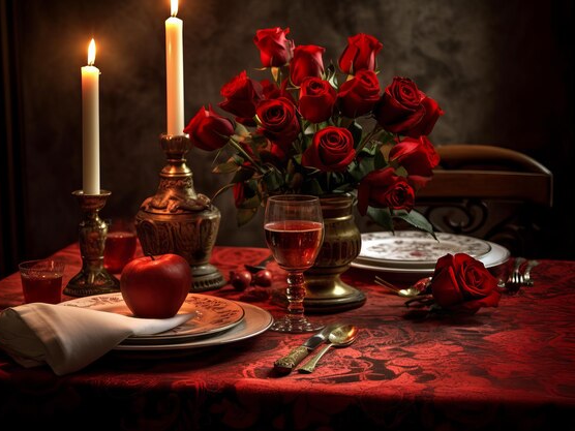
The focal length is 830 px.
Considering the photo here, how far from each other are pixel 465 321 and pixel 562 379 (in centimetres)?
28

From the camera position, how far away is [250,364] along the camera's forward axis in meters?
1.07

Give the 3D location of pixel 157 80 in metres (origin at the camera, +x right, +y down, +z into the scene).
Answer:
(-0.54, -0.56, 3.41)

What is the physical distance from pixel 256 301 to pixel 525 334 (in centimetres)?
46

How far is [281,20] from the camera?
11.0 ft

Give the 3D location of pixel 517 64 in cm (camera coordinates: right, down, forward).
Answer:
(89, -59, 322)

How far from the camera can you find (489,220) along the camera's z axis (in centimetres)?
336

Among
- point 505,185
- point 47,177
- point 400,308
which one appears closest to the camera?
point 400,308

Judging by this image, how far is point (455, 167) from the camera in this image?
105 inches

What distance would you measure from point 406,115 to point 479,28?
6.91 feet

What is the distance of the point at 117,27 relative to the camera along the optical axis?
338cm

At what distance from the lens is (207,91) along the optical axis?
3.41 metres

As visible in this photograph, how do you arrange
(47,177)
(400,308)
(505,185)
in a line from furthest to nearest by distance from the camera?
(47,177)
(505,185)
(400,308)

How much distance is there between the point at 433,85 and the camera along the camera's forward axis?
10.9ft

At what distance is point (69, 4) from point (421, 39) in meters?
1.39

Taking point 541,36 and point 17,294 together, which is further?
point 541,36

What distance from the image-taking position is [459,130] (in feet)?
11.0

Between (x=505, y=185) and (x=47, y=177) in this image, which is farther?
(x=47, y=177)

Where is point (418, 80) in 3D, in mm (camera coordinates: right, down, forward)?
(528, -547, 3338)

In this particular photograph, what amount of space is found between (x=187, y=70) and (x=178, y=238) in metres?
2.05

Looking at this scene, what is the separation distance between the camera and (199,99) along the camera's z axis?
11.2 ft

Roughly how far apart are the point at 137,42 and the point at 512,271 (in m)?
2.28

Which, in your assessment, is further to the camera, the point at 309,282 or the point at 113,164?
the point at 113,164
